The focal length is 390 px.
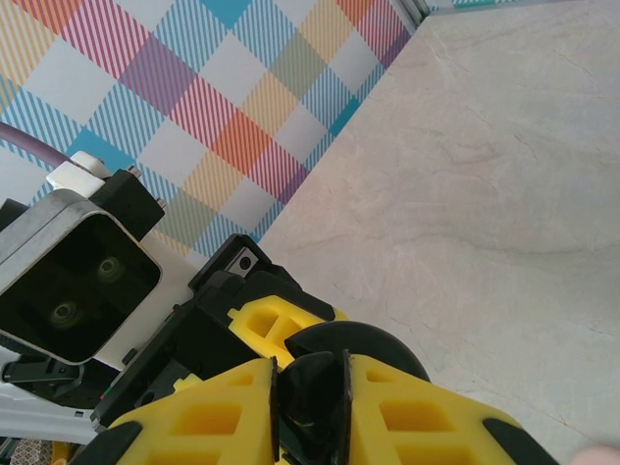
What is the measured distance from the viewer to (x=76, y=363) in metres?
0.122

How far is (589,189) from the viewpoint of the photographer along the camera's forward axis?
38.1 cm

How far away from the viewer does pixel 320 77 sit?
73.4cm

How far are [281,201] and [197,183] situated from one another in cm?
17.7

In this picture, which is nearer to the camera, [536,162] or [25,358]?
[25,358]

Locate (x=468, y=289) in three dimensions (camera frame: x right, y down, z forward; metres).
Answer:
(0.169, 0.061, 0.413)

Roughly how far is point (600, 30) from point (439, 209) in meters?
0.279

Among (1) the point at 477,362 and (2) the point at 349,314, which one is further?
(2) the point at 349,314

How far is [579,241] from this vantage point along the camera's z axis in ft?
1.195

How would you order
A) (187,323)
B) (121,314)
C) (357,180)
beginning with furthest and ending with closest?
(357,180) > (187,323) > (121,314)

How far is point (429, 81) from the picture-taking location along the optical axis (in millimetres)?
626

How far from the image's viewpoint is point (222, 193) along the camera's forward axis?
28.47 inches

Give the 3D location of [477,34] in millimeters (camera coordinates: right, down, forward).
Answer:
(263, -311, 606)

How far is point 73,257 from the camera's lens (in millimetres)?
110

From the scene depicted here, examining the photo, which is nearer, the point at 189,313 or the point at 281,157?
the point at 189,313

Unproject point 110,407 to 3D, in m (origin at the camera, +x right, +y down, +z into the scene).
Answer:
(-0.072, 0.063, 0.136)

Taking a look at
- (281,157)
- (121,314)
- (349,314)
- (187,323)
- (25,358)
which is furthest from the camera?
(281,157)

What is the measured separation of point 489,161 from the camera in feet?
1.559

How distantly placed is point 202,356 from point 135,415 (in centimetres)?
9.4

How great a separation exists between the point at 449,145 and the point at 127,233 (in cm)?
49.3

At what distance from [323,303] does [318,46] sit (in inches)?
26.96

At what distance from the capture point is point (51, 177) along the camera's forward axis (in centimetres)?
14.1

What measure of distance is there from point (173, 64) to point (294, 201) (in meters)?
0.303
